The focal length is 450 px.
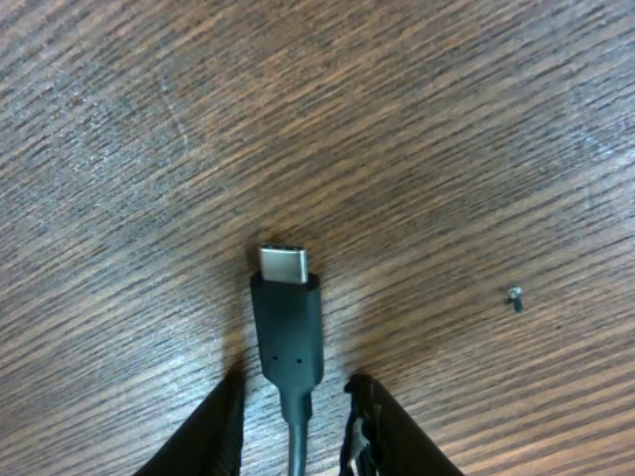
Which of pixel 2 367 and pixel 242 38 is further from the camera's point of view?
pixel 2 367

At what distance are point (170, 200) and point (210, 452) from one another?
41 mm

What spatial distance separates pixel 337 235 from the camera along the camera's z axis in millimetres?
80

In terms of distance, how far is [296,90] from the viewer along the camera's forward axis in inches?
2.69

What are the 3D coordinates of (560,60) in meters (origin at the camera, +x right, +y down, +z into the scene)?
(0.037, -0.027, 0.068)

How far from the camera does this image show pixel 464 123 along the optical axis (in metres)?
0.071

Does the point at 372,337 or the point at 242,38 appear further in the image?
the point at 372,337

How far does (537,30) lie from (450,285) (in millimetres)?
44

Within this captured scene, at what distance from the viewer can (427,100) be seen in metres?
0.070

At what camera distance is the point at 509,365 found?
0.095 metres

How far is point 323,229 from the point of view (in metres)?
0.079

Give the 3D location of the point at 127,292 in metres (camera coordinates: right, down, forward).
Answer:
(-0.036, 0.010, 0.084)

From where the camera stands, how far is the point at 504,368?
95 millimetres

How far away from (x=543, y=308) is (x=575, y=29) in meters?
0.050

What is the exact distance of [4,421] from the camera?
9.9 cm

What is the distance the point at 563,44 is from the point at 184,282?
74 mm

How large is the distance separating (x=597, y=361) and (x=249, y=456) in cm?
8.0

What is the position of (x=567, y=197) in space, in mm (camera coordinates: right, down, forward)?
(43, -7, 78)

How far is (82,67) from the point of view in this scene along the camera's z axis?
66 mm

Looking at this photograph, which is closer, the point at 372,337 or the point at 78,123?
the point at 78,123

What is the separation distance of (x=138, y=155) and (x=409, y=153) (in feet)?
0.146
